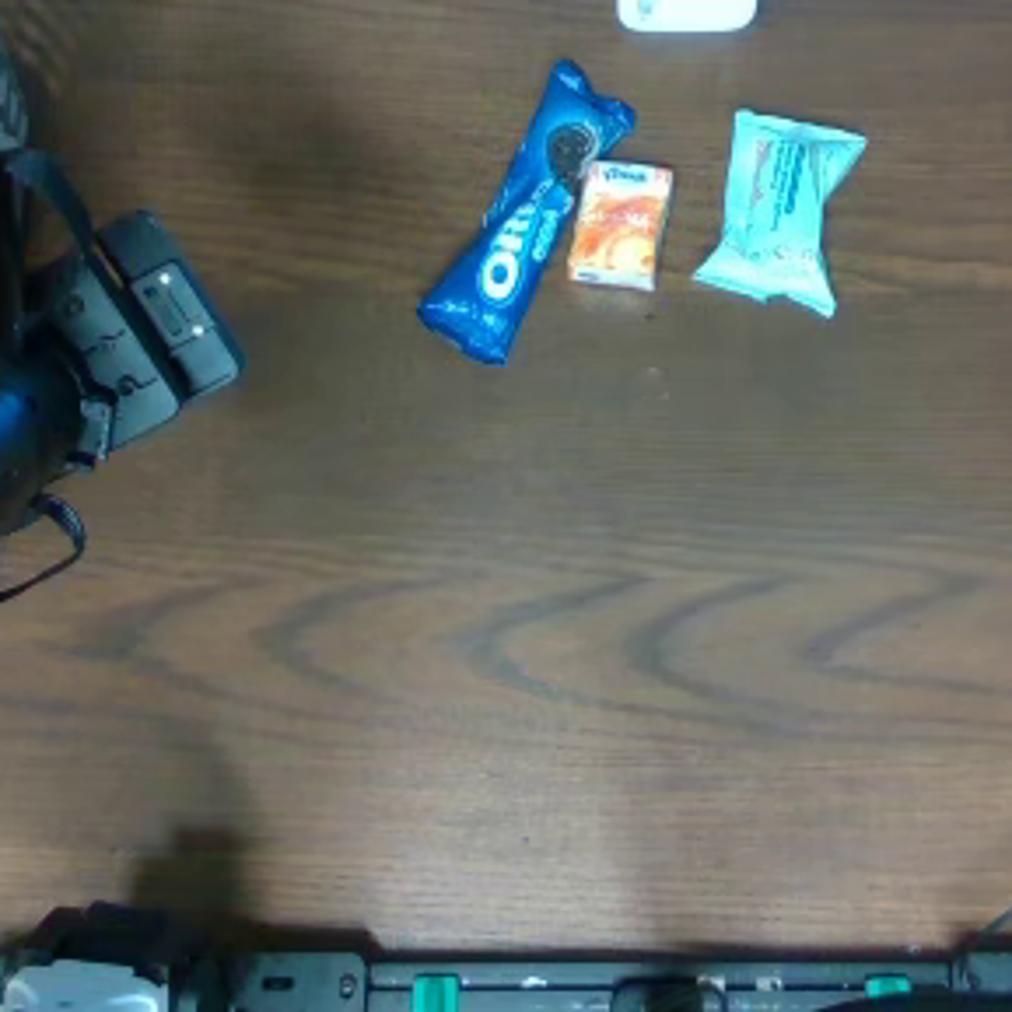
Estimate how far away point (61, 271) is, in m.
0.53
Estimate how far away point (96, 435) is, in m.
0.54
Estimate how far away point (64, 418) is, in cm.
50.9
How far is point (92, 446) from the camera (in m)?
0.54
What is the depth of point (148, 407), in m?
0.54
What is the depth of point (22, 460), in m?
0.47
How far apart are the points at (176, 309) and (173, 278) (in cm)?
1.1
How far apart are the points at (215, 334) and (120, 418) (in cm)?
4.3
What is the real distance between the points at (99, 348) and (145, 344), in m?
0.01
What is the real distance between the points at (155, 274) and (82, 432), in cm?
5.9
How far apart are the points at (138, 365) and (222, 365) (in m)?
0.03
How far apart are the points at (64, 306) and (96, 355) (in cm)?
1.9
